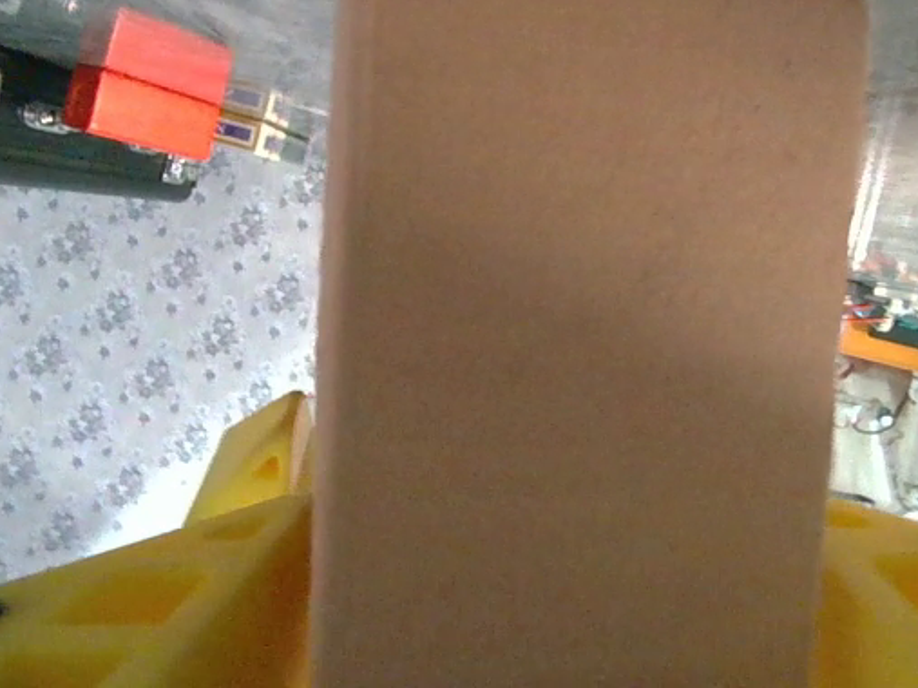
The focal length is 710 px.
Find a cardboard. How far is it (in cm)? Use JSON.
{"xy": [594, 136], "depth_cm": 5.1}
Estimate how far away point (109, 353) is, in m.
0.791
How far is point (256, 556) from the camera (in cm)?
7.4
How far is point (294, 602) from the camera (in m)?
0.084
